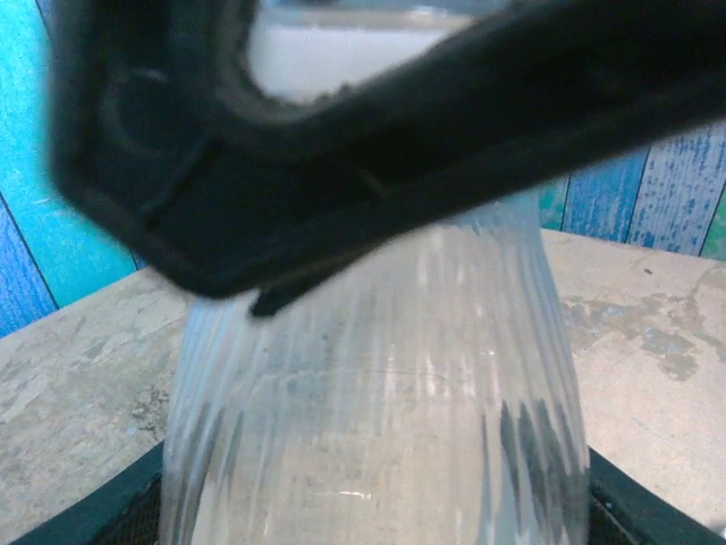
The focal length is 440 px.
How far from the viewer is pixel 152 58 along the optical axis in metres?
0.025

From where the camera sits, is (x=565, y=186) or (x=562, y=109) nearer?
(x=562, y=109)

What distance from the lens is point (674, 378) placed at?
0.330 metres

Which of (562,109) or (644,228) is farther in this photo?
(644,228)

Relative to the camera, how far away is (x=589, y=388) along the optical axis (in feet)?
1.069

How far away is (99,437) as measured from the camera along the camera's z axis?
30.9 cm

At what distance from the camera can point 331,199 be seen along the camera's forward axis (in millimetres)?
28

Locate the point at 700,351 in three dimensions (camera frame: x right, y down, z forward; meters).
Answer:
(0.271, 0.063, 0.353)

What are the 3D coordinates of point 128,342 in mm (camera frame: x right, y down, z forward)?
(-217, 63, 403)

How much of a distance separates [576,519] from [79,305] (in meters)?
0.514

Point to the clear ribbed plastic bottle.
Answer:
(374, 340)

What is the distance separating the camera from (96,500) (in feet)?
0.192

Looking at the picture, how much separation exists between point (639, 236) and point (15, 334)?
0.710 m

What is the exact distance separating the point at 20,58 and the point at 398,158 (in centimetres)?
52.8

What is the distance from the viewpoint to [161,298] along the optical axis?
467 mm

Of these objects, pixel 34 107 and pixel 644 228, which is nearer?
pixel 34 107

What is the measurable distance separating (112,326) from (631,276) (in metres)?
0.524

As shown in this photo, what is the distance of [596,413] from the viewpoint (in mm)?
306
